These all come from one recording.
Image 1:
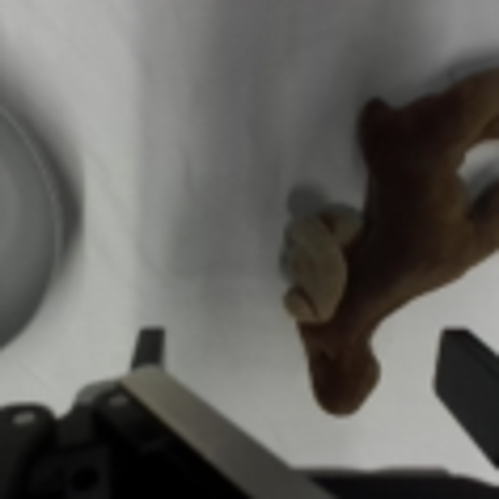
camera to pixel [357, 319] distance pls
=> Estimated at 0.288 metres.
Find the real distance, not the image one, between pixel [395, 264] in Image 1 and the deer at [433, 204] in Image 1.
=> approx 0.037 metres
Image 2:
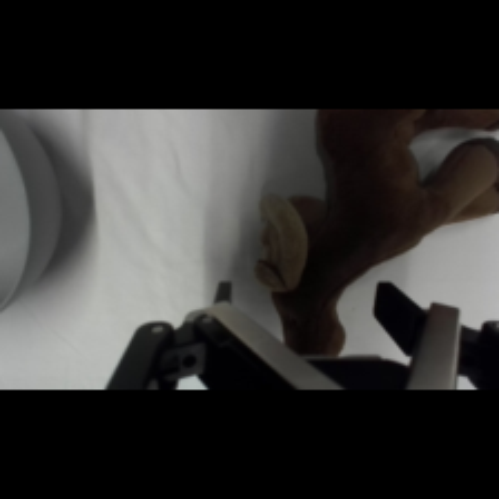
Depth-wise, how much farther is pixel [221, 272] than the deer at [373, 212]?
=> About 0.056 metres.
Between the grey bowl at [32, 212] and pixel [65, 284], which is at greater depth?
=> The more distant is pixel [65, 284].
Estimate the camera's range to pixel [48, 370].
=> Somewhere near 0.238 metres.
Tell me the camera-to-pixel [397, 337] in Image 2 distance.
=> About 0.129 metres.
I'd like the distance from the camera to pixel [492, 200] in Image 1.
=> Somewhere near 0.299 metres.
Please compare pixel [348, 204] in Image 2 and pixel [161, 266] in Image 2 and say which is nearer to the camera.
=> Pixel [348, 204] in Image 2, by the look of it.
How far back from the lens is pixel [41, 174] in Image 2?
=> Approximately 0.161 metres.
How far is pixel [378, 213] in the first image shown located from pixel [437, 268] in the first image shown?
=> Approximately 0.043 metres.
